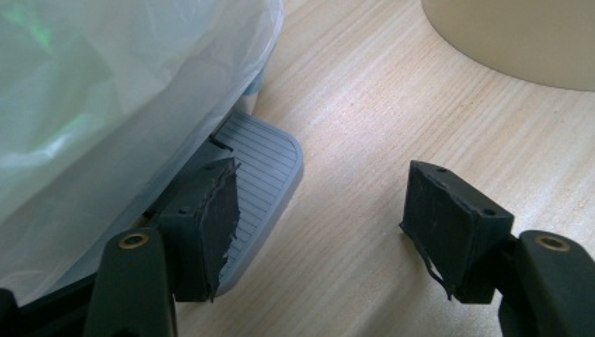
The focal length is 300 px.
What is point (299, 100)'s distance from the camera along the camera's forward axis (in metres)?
0.145

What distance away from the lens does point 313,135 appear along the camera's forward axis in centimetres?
13.4

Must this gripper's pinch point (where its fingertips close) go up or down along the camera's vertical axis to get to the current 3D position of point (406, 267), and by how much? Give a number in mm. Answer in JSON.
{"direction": "down", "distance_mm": 27}

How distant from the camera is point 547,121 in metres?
0.120

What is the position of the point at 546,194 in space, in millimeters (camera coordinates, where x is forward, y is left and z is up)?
(107, -89, -9)

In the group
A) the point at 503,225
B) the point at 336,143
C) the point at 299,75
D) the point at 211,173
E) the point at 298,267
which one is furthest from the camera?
the point at 299,75

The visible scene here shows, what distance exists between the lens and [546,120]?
12.1 cm

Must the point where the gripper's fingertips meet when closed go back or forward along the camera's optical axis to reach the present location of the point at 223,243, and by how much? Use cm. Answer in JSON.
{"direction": "back", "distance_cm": 3.1}

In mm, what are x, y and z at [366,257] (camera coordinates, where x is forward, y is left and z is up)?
(106, -25, -31)

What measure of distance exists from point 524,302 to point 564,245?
0.014m

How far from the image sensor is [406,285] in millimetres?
100

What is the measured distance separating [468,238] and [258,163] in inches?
2.99

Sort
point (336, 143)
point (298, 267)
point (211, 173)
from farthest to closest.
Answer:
point (336, 143) > point (298, 267) > point (211, 173)

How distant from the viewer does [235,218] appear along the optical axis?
3.81 inches

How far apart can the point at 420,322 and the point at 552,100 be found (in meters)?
0.106

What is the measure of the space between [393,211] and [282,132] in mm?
52

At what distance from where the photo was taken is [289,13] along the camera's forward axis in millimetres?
178

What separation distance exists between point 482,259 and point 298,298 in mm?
59

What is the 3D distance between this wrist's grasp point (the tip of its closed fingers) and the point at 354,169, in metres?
0.018

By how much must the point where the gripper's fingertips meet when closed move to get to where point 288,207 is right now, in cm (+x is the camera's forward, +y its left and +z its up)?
(0.7, 1.4, -0.9)

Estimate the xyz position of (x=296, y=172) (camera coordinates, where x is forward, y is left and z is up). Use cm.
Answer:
(11.6, 0.0, -0.2)

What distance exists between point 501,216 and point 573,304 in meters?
0.019

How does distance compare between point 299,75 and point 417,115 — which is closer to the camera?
point 417,115

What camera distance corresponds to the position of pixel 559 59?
133 millimetres

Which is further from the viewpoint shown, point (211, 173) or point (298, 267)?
point (298, 267)

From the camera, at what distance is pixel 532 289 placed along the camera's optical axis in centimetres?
5.2

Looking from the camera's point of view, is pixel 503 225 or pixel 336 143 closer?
pixel 503 225
